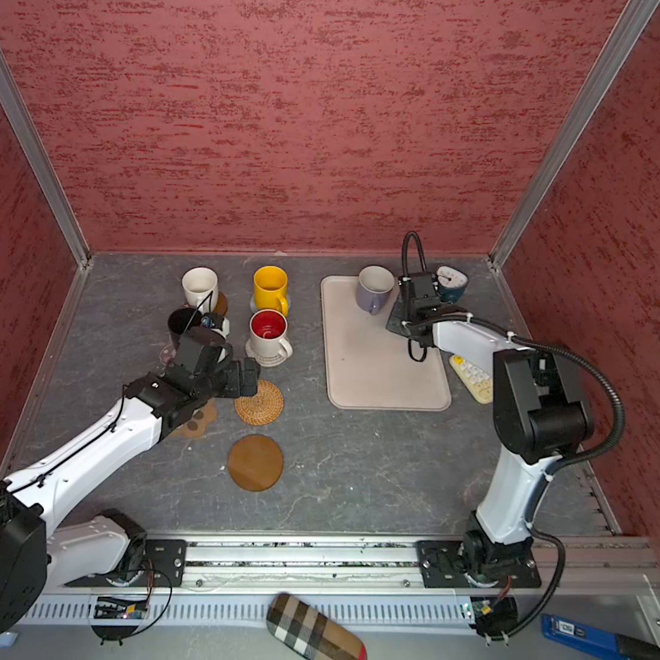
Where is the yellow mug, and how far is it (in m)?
(270, 282), 1.082 m
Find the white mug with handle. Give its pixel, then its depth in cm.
(200, 284), 107.0 cm
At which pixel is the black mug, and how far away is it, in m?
(181, 318), 0.978 m
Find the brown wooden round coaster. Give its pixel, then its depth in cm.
(256, 462), 87.4 cm
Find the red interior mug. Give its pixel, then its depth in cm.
(268, 327), 103.7 cm
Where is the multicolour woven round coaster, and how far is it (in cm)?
(277, 360), 101.9 cm
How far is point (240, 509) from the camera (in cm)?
82.3
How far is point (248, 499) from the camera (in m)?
0.832
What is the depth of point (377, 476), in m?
0.858
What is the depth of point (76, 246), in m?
1.236
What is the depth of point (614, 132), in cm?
85.4
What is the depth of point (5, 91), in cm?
89.0
